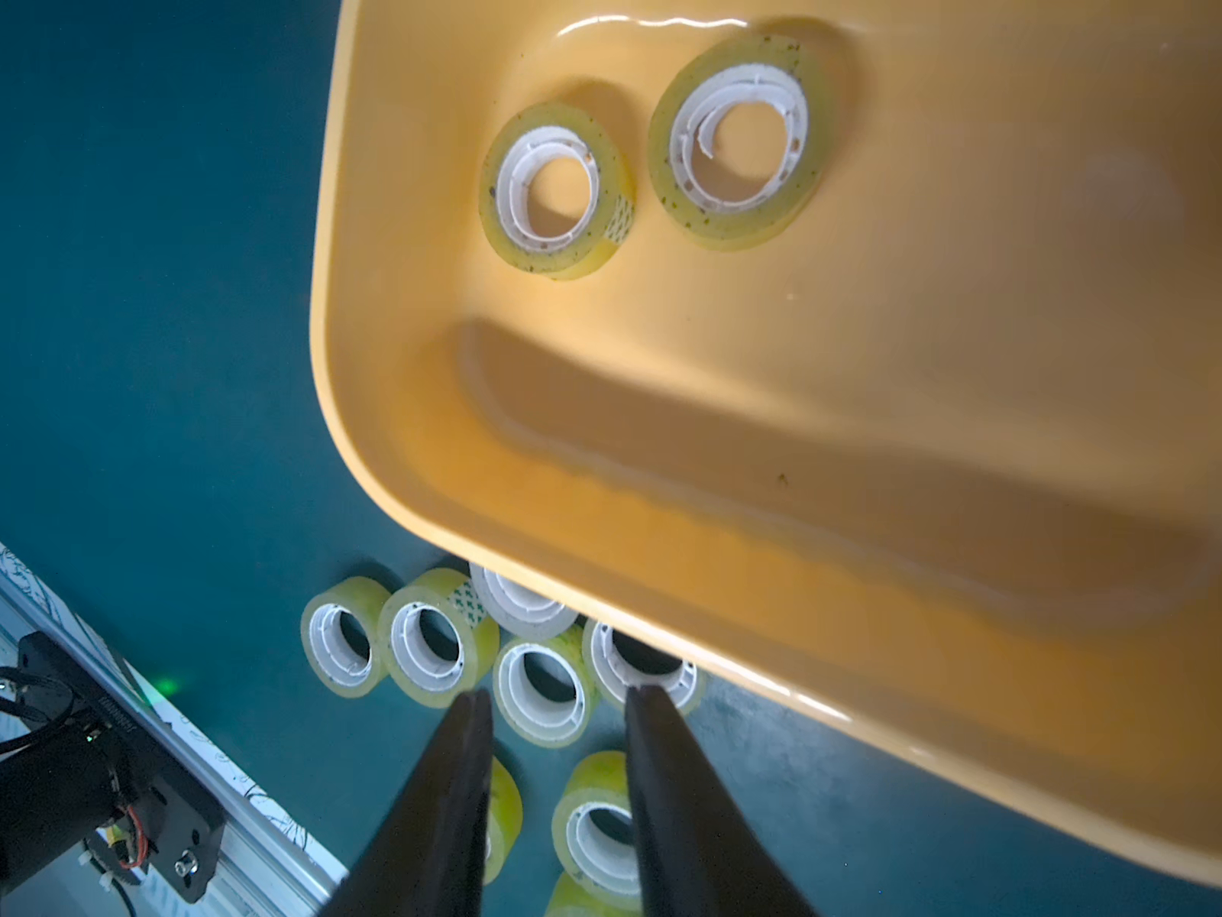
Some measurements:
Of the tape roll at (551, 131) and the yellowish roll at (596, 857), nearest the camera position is the tape roll.
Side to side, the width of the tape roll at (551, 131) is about five centimetres.
